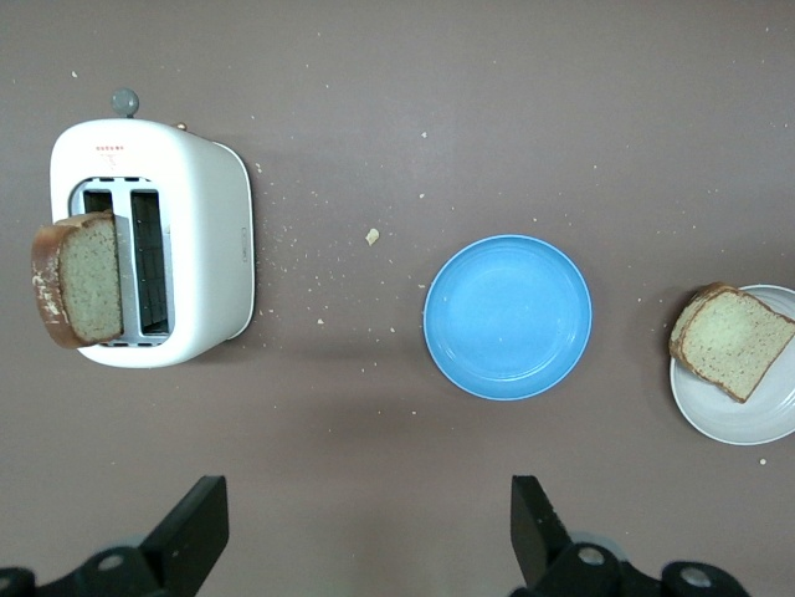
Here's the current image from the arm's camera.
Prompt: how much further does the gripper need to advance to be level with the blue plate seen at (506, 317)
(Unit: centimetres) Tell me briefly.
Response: Estimated 42.3 cm.

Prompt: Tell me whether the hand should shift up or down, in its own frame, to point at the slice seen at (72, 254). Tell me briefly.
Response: Go up.

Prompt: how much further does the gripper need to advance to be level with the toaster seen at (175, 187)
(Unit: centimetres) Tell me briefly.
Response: Estimated 26.2 cm.

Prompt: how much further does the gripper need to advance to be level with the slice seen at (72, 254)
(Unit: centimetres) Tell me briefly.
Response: Estimated 21.0 cm.

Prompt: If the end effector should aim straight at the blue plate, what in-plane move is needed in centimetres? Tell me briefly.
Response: Shift 13.7 cm right and 0.8 cm up.

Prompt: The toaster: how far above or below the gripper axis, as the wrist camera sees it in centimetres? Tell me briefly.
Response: You need 14.0 cm up.

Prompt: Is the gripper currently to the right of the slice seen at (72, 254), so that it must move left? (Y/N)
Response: Y.

